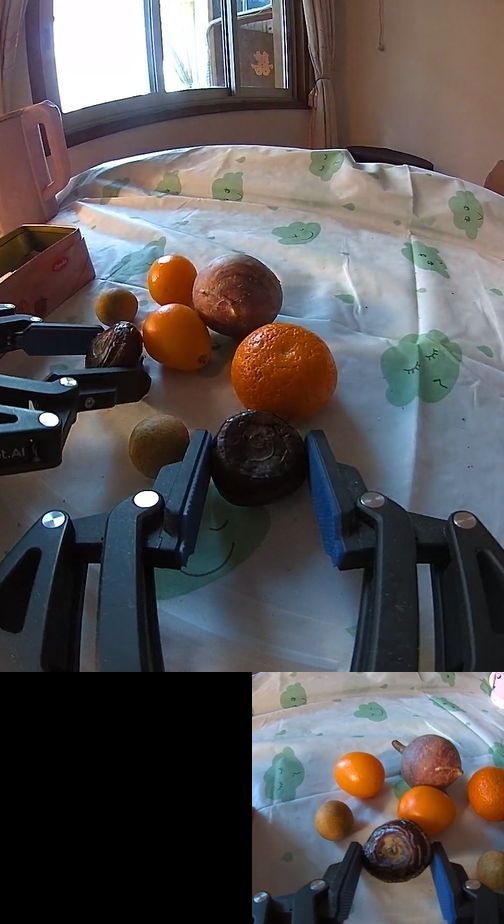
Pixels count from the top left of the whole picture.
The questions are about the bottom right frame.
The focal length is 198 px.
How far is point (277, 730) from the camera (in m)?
0.212
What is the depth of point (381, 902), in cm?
10.5
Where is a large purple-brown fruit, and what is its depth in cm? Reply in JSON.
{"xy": [430, 765], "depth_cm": 13.1}
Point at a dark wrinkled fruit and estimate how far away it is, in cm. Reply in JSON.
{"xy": [397, 861], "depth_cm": 10.3}
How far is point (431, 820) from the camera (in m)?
0.122
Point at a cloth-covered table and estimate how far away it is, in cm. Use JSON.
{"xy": [323, 722], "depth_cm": 23.2}
